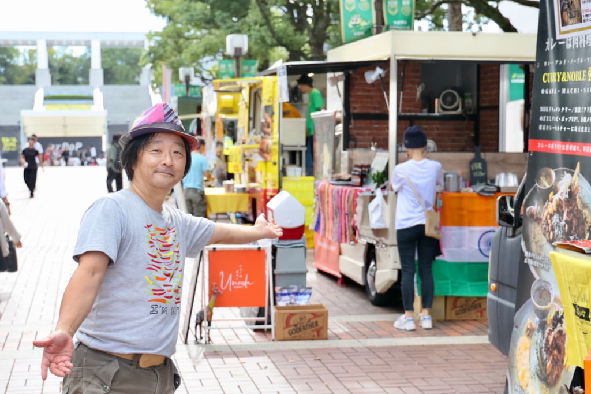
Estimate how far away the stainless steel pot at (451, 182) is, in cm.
867.2
